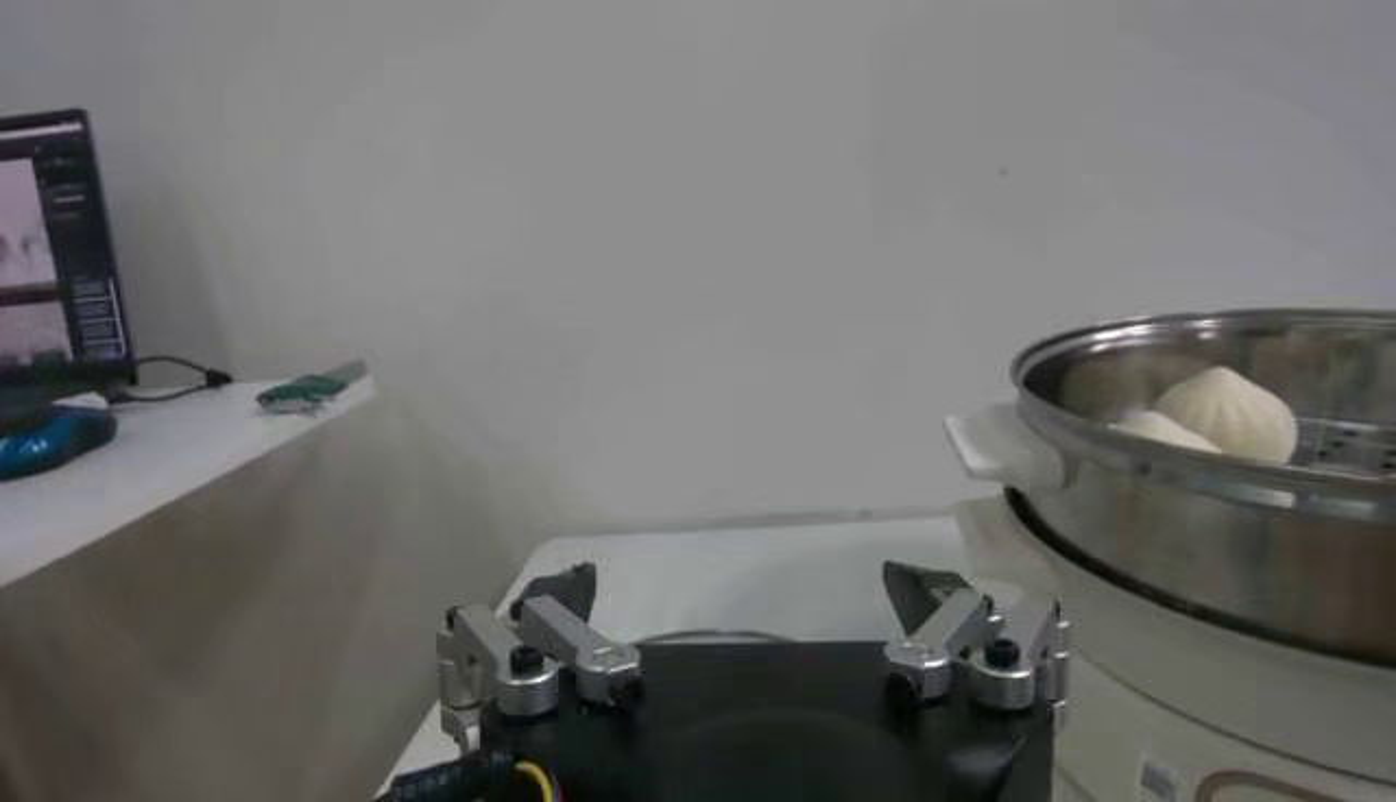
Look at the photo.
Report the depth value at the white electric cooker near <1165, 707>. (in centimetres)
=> 31.6
